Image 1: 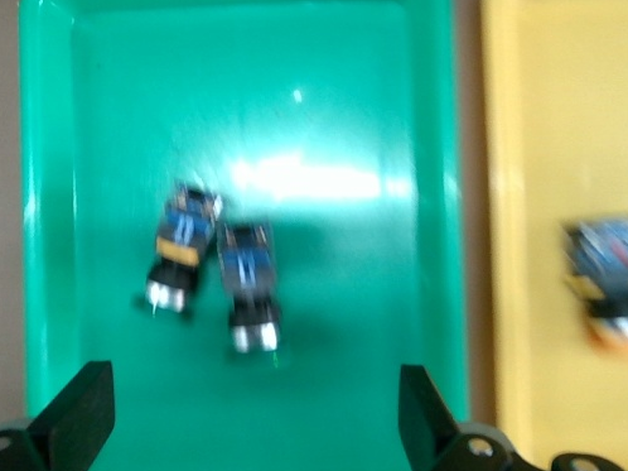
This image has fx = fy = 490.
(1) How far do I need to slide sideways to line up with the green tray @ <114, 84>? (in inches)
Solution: Close to 3.9 inches to the left.
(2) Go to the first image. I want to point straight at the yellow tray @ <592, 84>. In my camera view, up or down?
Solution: Up in the wrist-cam view.
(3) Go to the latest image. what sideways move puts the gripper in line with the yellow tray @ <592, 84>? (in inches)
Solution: Just about 7.8 inches to the right.
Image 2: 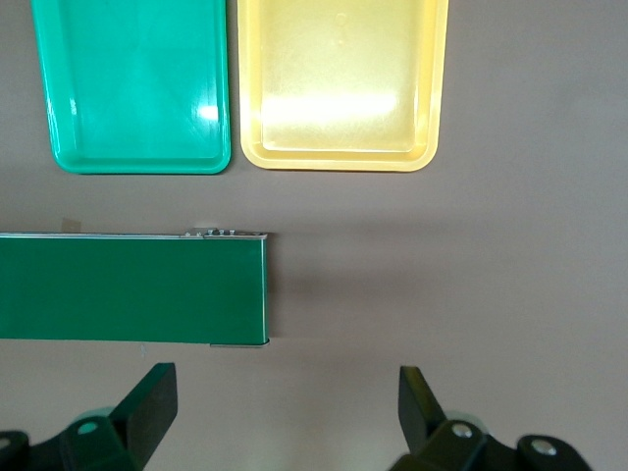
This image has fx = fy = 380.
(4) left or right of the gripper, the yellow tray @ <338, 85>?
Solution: Right for the yellow tray @ <338, 85>.
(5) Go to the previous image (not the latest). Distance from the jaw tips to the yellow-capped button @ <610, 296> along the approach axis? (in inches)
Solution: About 4.5 inches.
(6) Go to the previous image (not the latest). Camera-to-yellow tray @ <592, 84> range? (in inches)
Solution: Maybe 11.9 inches.
